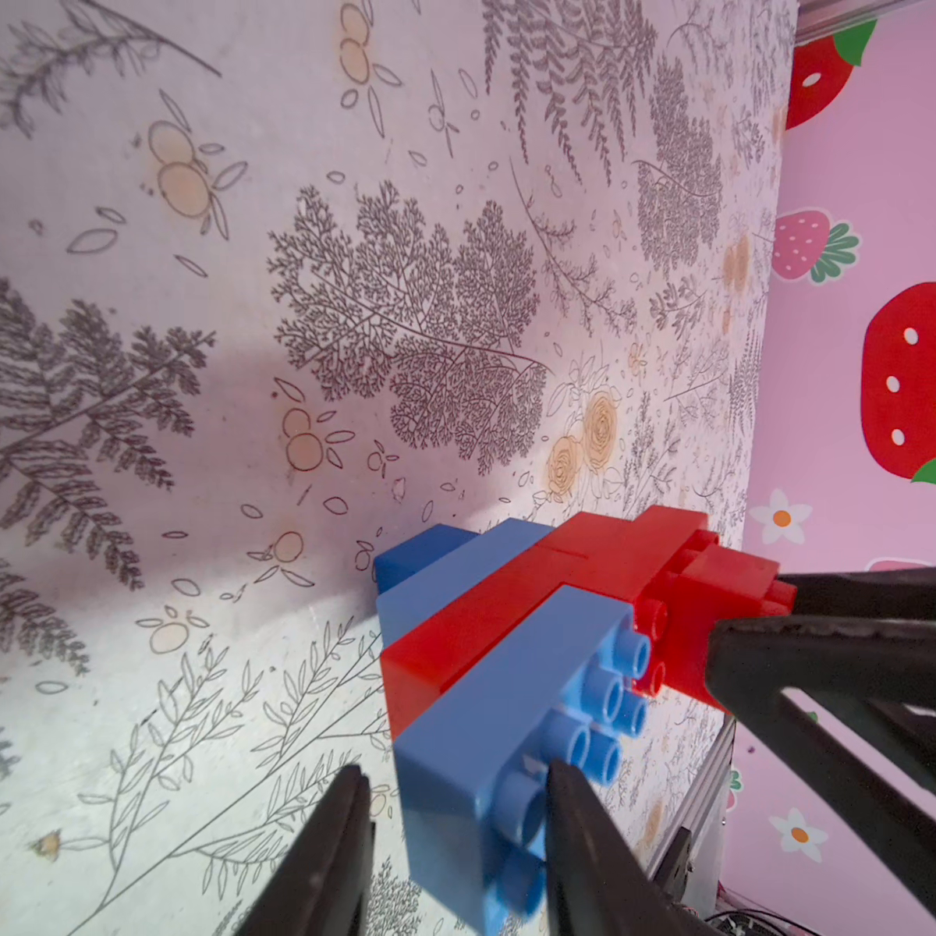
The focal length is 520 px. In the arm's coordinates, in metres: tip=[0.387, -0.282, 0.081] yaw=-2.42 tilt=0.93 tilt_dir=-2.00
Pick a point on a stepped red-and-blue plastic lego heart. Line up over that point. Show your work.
Stepped red-and-blue plastic lego heart: pixel (481, 618)
Going straight down, the gripper lands at: (382, 735)
Offset right in the picture ≈ 0.024 m
Offset up in the picture ≈ 0.019 m
Picture right, in the arm's axes = (cos(yaw), sin(yaw)) = (cos(-2.42), sin(-2.42)) = (-0.751, -0.661)
Picture up, in the arm's axes = (-sin(yaw), cos(yaw)) = (0.661, -0.751)
Move = offset right · picture right + offset up · picture up = 0.024 · (-0.751, -0.661) + 0.019 · (0.661, -0.751) = (-0.005, -0.030) m
Goal = tip + move = (0.387, -0.282) + (-0.005, -0.030) = (0.382, -0.312) m
Length of the move = √((-0.005)² + (-0.030)²) = 0.030 m
Lined up before the move (within 0.02 m)? 0.030 ≥ 0.02, so no
